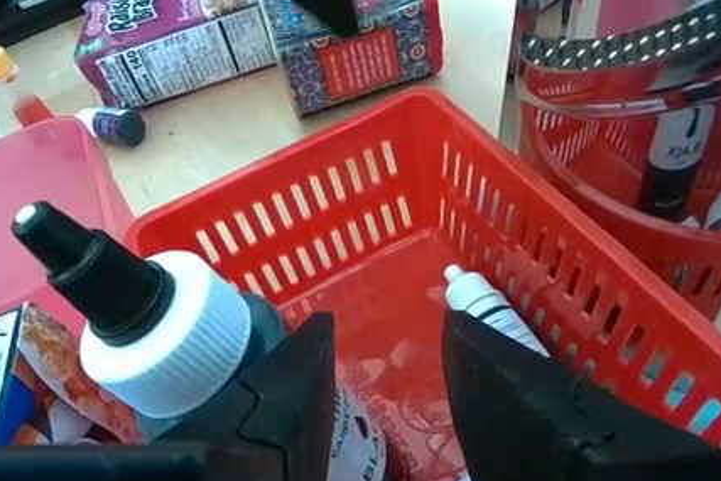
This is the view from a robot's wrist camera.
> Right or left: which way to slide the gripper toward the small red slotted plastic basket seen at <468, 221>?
right
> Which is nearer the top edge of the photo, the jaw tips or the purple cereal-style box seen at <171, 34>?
The purple cereal-style box seen at <171, 34>
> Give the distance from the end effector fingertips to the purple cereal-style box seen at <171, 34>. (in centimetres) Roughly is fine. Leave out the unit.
24
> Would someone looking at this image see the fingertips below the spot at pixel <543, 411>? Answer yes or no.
No
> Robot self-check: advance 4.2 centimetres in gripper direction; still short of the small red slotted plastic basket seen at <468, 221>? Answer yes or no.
Yes
